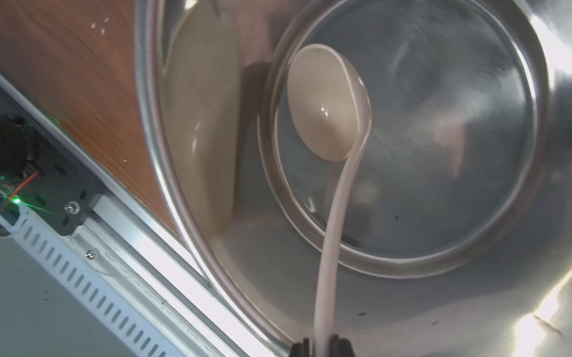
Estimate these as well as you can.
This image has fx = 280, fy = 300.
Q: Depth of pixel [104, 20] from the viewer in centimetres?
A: 33.1 centimetres.
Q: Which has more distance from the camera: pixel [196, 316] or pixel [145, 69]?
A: Pixel [196, 316].
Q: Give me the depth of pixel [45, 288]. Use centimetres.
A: 35.2 centimetres.
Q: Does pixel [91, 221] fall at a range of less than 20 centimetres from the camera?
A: No.
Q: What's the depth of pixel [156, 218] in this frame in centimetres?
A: 32.2 centimetres.
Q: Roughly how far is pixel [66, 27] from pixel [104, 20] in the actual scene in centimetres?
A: 4.7 centimetres.
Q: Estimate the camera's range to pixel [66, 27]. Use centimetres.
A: 34.1 centimetres.
